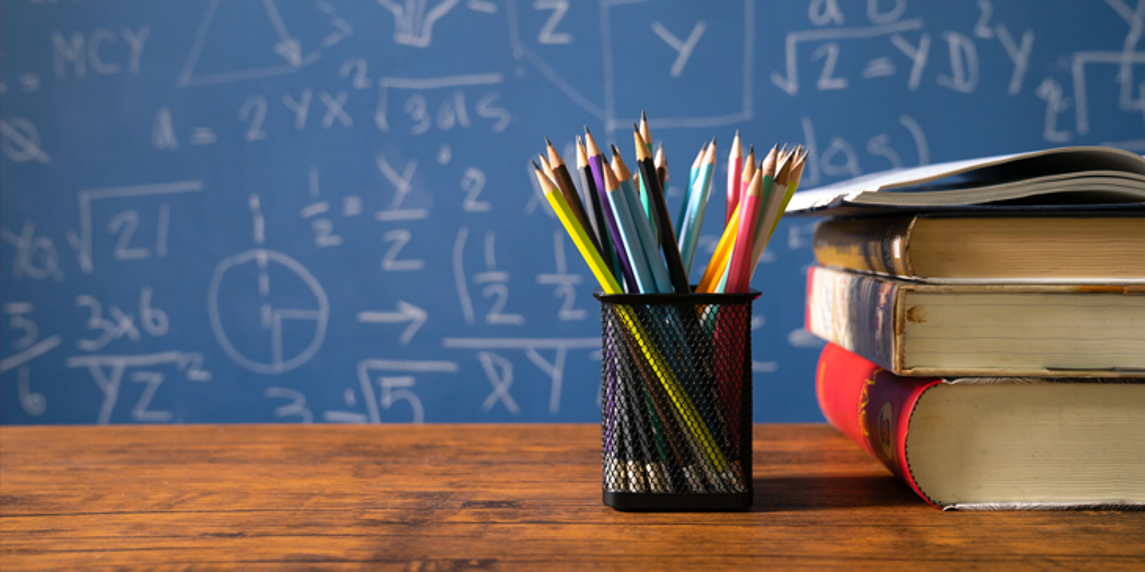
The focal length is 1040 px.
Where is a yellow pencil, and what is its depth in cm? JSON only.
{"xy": [631, 323], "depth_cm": 46.7}
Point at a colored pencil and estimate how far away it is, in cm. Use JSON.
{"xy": [661, 217], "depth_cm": 46.7}
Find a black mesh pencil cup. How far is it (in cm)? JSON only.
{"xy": [676, 401], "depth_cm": 46.2}
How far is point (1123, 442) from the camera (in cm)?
46.4
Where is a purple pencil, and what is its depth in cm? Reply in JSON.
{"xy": [607, 212], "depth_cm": 46.6}
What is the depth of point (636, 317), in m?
0.466
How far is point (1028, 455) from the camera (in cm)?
46.7
